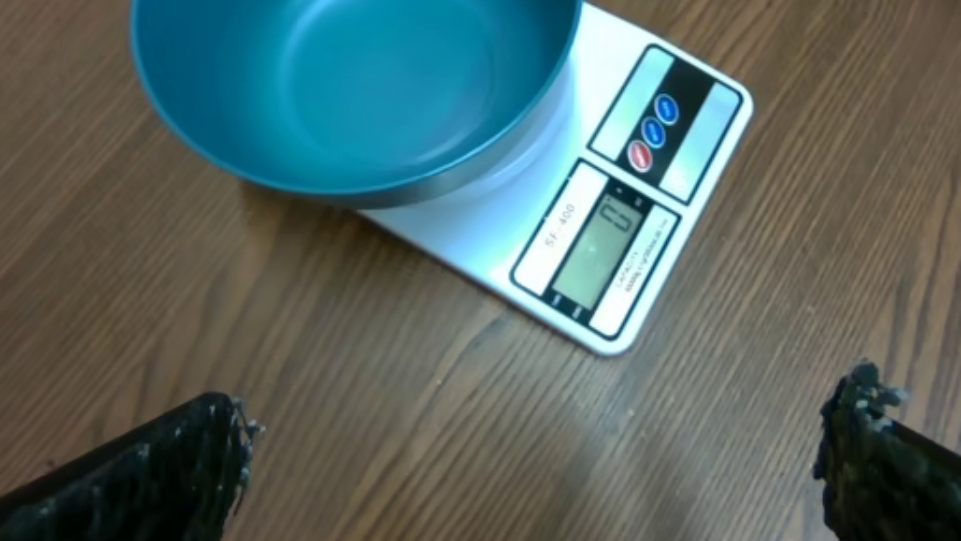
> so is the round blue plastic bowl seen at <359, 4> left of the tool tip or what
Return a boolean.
True
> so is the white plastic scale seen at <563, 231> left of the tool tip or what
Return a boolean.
False
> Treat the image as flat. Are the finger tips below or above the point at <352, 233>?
Below
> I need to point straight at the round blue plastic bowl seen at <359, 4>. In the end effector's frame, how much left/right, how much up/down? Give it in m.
0.086m to the left, 0.035m up
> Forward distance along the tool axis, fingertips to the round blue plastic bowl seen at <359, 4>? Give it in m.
0.235m
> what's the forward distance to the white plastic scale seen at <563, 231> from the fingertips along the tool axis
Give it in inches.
6.9in
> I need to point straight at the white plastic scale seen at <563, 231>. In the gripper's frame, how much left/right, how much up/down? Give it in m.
0.012m to the right, 0.056m down
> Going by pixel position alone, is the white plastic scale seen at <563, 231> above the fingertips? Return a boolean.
True
